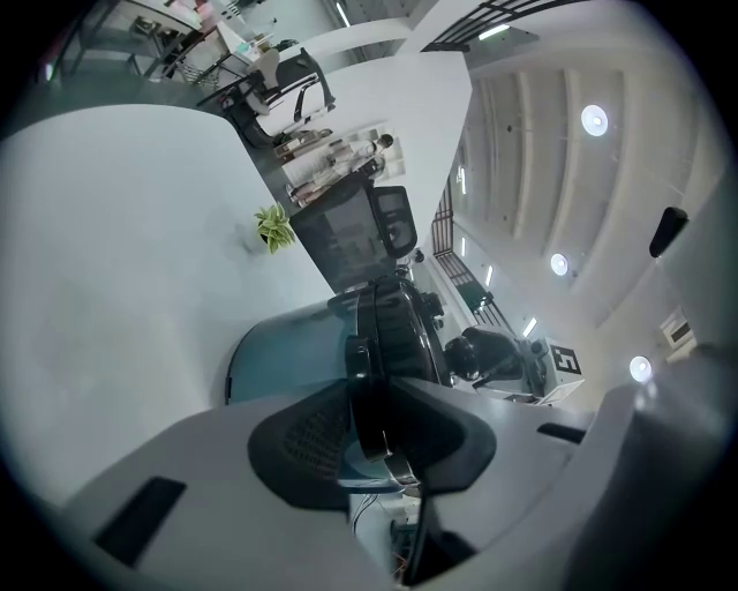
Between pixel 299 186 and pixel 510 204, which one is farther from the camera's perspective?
pixel 510 204

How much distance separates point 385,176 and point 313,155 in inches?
54.31

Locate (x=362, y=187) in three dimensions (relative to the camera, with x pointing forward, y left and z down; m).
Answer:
(0.660, 0.014, -0.426)

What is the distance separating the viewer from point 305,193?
2.444m

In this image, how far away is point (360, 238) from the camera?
0.784 m

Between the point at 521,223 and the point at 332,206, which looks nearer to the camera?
the point at 332,206

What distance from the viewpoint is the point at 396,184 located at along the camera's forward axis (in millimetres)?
3100

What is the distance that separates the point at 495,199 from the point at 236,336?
7520mm

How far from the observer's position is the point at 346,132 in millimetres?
2280

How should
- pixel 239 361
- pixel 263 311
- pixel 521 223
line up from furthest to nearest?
pixel 521 223 > pixel 263 311 > pixel 239 361

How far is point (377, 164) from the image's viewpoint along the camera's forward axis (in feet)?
9.019

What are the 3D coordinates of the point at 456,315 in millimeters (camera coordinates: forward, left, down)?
(4776, -2632, 720)

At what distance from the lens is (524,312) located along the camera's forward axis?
505.7cm

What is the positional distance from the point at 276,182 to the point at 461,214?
6.582m

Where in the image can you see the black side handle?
[359, 351]

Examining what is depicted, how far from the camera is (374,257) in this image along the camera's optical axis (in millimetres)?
850

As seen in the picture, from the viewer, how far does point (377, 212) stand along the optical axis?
73.3 centimetres

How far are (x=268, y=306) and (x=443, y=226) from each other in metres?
6.547
